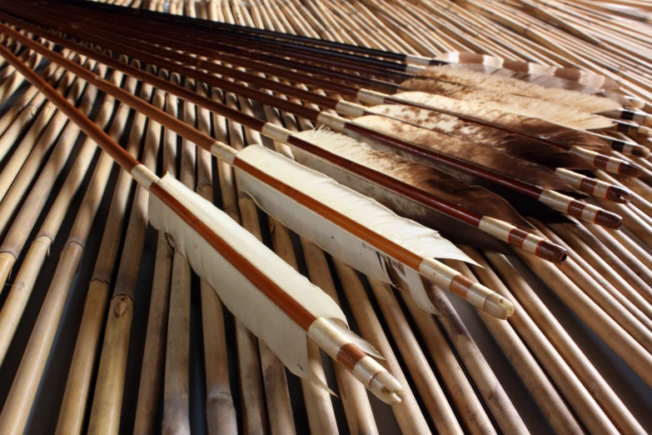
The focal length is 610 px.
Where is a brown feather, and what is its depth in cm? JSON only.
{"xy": [460, 153], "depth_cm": 30.2}
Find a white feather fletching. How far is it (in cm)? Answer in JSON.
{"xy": [342, 207], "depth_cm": 26.2}
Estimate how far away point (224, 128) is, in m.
0.38
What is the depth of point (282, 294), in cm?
21.9
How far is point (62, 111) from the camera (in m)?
0.36
